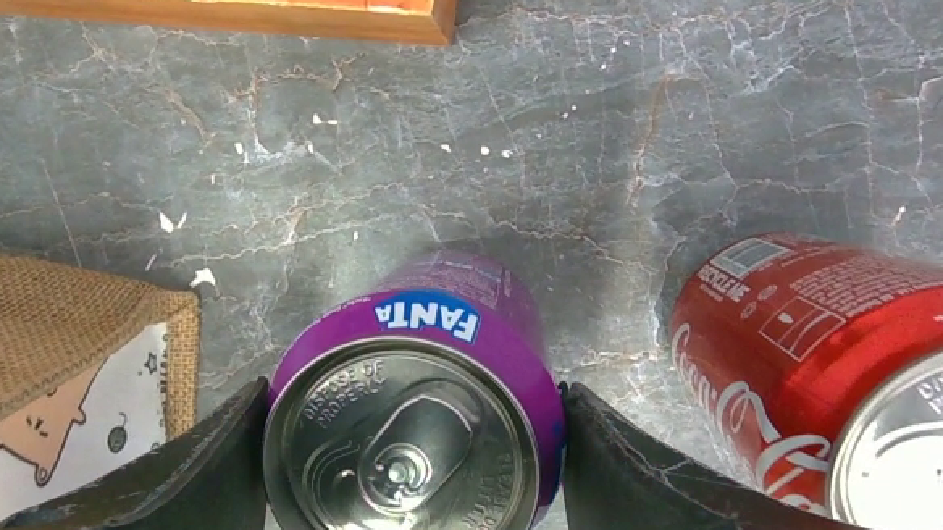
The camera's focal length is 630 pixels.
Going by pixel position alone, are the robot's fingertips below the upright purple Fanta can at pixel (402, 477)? No.
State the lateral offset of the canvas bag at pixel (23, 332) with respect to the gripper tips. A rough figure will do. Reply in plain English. Maybe 13 centimeters to the left.
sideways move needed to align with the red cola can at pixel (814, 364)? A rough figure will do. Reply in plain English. Something like 8 centimeters to the right.
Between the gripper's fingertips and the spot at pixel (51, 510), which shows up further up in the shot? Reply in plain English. The gripper's fingertips are further up in the shot.
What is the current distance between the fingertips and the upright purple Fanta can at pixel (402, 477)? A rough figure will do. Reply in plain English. I'd put it at 3 centimeters.
